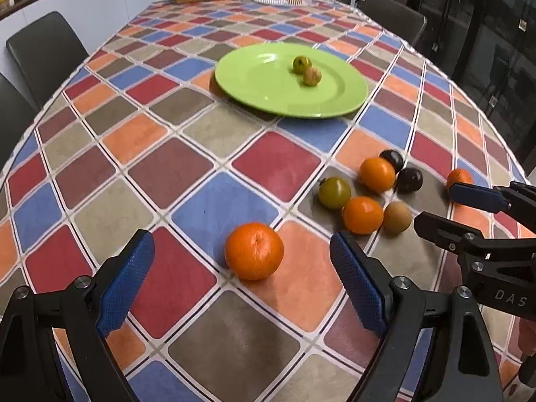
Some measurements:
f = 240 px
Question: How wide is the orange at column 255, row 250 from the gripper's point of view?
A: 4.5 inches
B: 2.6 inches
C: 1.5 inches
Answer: C

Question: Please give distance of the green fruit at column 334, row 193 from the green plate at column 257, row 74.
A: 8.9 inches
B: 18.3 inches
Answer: A

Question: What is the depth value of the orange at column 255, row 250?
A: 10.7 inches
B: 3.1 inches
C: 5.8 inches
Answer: C

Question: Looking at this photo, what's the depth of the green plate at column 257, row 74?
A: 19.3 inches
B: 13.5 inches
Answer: B

